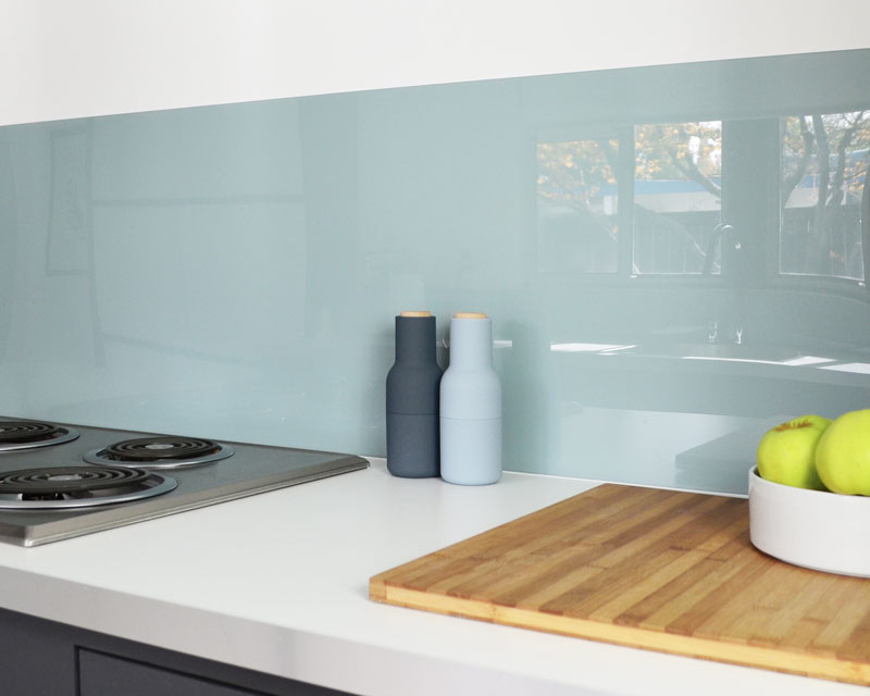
Quick one: is the green apple near [793, 452] under 0.2 m wide? True or false?
=> True.
Is the breadth of the dark gray salt grinder near [413, 401] smaller than 0.04 m? True or false?
=> False.
Is the light blue pepper grinder near [470, 404]'s width under 0.05 m? True or false?
=> False.
Please estimate the real-world length of the light blue pepper grinder near [470, 404], taking its longest visible dimension. Use m. Round it.
=> 0.2
quick check: the dark gray salt grinder near [413, 401] or the green apple near [793, 452] closer to cam?
=> green apple
